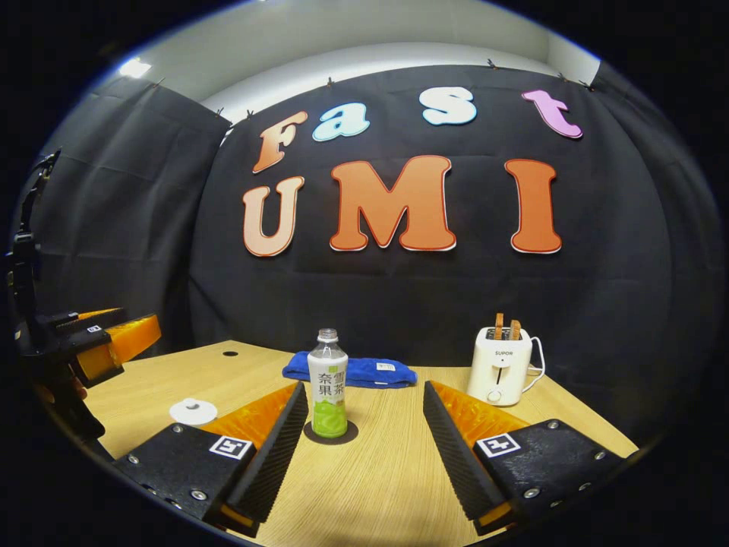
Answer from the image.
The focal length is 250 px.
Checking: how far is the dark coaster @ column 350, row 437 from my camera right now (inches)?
I'd say 12.5 inches.
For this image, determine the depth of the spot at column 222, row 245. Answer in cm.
88.2 centimetres.
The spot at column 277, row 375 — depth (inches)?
Looks like 22.2 inches.
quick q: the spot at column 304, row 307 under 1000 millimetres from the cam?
yep
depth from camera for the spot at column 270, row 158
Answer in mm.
About 857 millimetres.
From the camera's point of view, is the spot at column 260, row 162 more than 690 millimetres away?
yep
